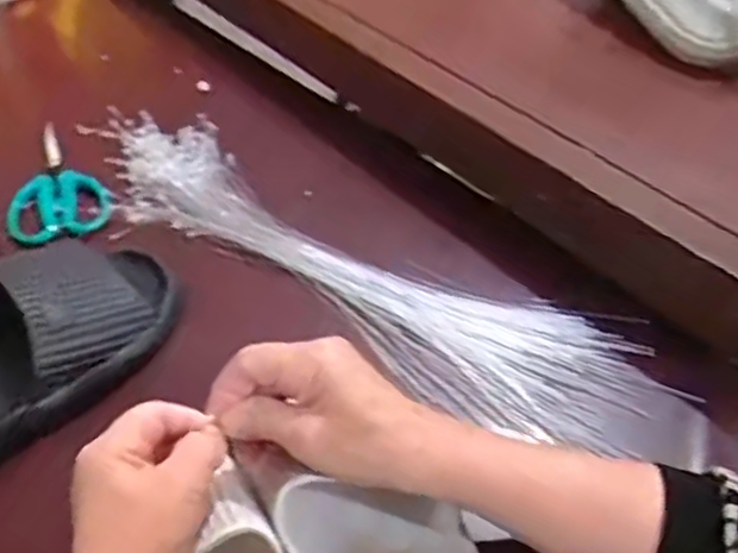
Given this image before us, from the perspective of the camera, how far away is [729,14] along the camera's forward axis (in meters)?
0.699

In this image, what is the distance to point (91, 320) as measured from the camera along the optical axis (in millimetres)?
522

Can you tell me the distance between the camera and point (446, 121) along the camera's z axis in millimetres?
655

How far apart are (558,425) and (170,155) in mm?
421

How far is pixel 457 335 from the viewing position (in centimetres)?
56.6

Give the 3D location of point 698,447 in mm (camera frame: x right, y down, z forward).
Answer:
(210, 110, 508)

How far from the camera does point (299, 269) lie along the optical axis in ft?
2.025

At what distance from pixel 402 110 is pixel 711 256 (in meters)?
0.291

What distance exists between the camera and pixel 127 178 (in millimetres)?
706

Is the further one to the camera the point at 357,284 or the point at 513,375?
the point at 357,284

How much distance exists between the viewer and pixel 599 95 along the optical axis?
638mm

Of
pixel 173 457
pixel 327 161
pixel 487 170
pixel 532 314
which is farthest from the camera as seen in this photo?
pixel 327 161

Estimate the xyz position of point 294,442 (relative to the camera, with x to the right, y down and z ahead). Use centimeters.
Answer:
(-3.8, 8.4, 38.9)

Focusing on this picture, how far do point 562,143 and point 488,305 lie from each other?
0.449 ft

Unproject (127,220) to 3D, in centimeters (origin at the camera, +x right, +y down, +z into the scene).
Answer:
(-20.3, -4.7, 65.8)

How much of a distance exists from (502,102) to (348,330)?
0.229 metres

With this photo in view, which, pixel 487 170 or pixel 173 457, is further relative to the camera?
pixel 487 170

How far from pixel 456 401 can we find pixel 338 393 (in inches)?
6.35

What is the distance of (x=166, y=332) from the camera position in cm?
57.8

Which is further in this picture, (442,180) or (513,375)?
(442,180)

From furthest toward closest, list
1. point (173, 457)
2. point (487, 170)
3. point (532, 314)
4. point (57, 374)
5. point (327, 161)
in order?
point (327, 161) > point (487, 170) > point (532, 314) > point (57, 374) > point (173, 457)

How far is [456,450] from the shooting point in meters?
0.390

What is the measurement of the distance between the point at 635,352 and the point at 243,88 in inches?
19.06
